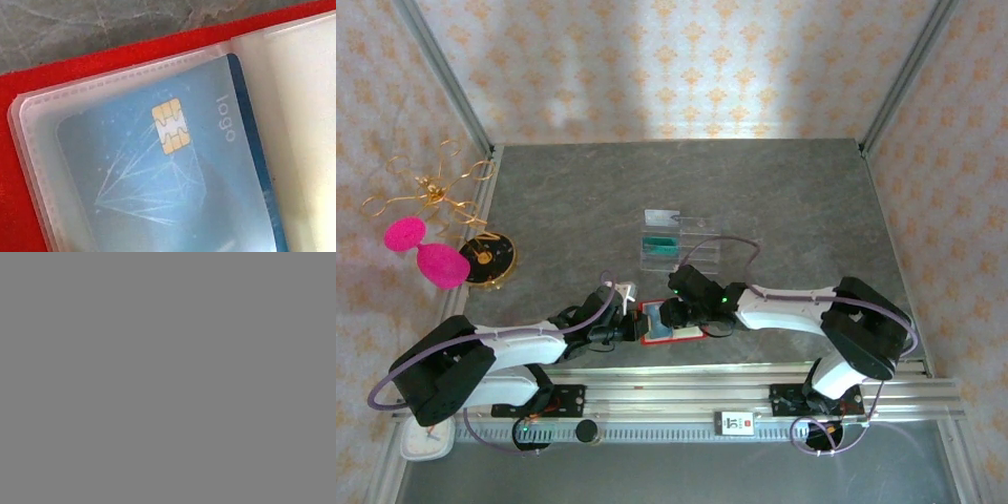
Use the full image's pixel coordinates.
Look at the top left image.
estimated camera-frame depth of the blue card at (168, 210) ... 98 mm
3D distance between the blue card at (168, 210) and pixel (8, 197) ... 36 mm
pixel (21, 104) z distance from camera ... 81 mm
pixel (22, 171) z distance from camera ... 80 mm
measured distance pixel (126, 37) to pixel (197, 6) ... 28 mm
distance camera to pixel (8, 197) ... 79 mm
